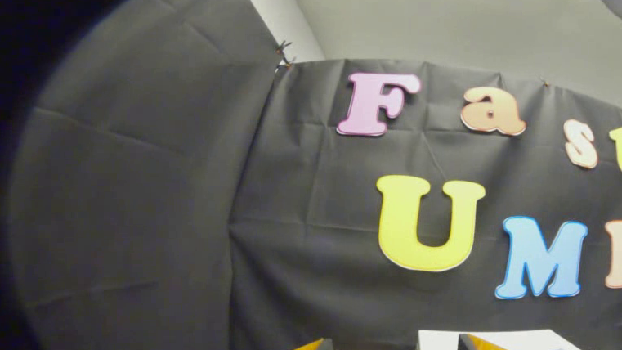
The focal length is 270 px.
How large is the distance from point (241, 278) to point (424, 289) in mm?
603

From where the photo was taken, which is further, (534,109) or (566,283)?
(534,109)

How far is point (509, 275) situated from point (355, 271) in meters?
0.496

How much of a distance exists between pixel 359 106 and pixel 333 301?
79.0 centimetres

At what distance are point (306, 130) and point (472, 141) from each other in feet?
1.975

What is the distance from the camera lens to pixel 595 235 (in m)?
0.483

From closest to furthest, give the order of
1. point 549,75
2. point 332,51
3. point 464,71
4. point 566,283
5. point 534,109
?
point 566,283, point 534,109, point 464,71, point 549,75, point 332,51

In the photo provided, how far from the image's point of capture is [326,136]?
3.116 feet

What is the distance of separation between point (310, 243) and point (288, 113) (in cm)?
57.1

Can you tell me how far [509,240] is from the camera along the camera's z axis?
2.031 feet

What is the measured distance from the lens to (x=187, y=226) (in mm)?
680

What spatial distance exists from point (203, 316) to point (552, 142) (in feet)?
4.563

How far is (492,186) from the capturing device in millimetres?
706

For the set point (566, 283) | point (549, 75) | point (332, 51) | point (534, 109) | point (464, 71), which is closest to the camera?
point (566, 283)

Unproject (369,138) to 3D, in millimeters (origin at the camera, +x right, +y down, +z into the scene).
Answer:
(198, -150, 910)

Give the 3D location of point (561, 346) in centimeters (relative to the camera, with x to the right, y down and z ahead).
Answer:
(57.8, 45.5, 26.7)

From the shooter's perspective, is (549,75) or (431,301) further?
(549,75)

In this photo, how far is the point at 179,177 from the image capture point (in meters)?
0.674

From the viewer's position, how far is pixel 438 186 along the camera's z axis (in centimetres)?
77.1

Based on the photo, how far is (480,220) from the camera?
2.228 feet

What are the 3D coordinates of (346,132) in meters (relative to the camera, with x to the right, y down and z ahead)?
(0.121, -0.179, 0.946)

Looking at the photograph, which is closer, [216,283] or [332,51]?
[216,283]

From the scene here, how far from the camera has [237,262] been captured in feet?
2.718
